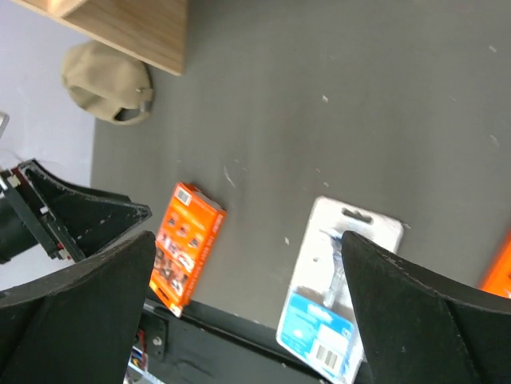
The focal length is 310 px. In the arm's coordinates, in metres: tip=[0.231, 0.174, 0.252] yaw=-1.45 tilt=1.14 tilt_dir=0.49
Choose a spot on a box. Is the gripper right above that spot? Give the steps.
Box: at (318, 330)
Going straight down, the gripper lands at: (383, 238)
Gap right in the image ~ -0.072 m
Gap up in the image ~ -0.104 m
Image right, in the arm's axes = (cos(yaw), sin(yaw)) = (cos(-1.45), sin(-1.45)) = (0.121, -0.993)
Image up, in the arm's axes = (-sin(yaw), cos(yaw)) = (0.993, 0.121)
Move = gap right * image right + gap up * image up = -0.072 * (0.121, -0.993) + (-0.104) * (0.993, 0.121) = (-0.112, 0.059) m
Goal = tip + move = (0.231, 0.174) + (-0.112, 0.059) = (0.119, 0.233) m
Distance to move = sqrt((-0.112)**2 + 0.059**2) = 0.127 m
Lined up (within 0.02 m)? 0.127 >= 0.02, so no
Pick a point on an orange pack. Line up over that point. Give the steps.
Orange pack: at (194, 218)
Going straight down, the gripper lands at: (383, 238)
Gap right in the image ~ -0.266 m
Gap up in the image ~ 0.029 m
Image right, in the arm's axes = (cos(yaw), sin(yaw)) = (cos(-1.45), sin(-1.45)) = (0.121, -0.993)
Image up, in the arm's axes = (-sin(yaw), cos(yaw)) = (0.993, 0.121)
Move = gap right * image right + gap up * image up = -0.266 * (0.121, -0.993) + 0.029 * (0.993, 0.121) = (-0.003, 0.268) m
Goal = tip + move = (0.231, 0.174) + (-0.003, 0.268) = (0.228, 0.442) m
Distance to move = sqrt((-0.003)**2 + 0.268**2) = 0.268 m
Already lined up (within 0.02 m)? 0.268 >= 0.02, so no
